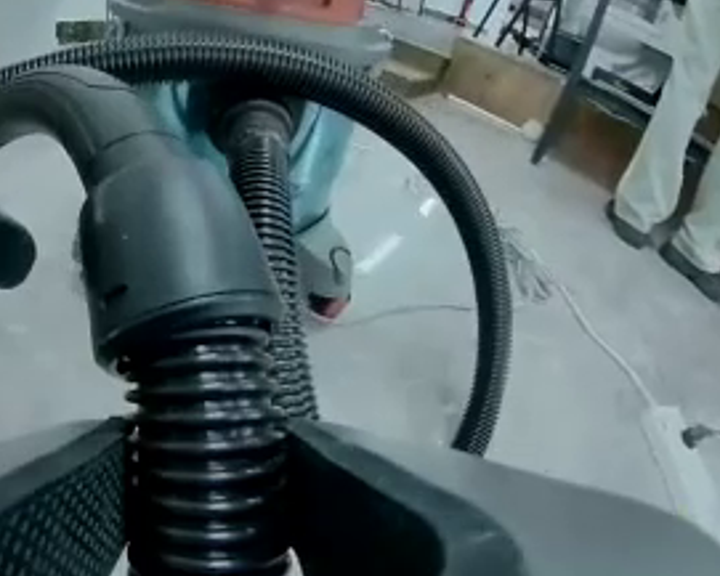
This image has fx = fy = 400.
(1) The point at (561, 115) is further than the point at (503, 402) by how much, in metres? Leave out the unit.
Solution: 0.9
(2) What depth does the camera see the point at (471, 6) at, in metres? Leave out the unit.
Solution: 4.8
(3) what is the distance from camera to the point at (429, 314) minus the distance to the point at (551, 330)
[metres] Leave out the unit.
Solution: -0.1
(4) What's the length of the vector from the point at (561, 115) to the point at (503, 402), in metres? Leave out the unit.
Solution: 1.3
